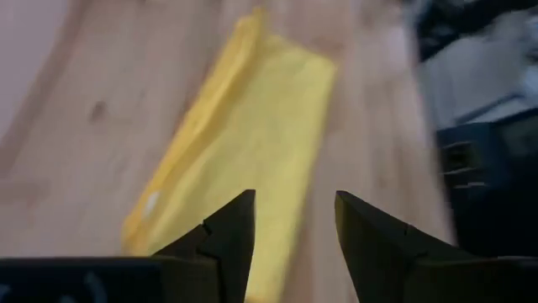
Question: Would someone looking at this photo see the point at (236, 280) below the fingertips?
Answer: Yes.

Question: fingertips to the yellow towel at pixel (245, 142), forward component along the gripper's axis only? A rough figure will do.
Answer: 0.17 m forward.

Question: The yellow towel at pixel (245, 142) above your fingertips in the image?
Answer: Yes.

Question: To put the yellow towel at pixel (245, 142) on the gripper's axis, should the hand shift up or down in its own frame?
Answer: Down.

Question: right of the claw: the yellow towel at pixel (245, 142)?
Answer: no

